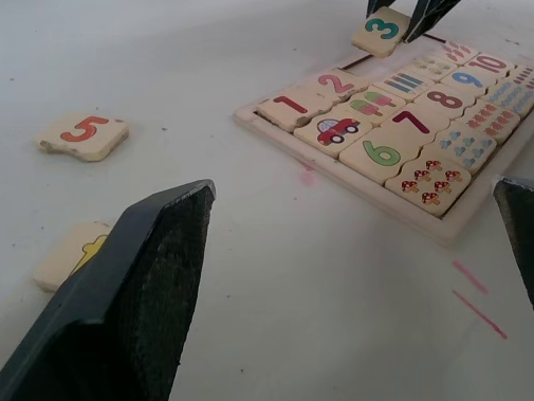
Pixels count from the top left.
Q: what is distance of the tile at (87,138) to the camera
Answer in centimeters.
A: 19.0 centimeters
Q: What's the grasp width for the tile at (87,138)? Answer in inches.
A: 1.4 inches
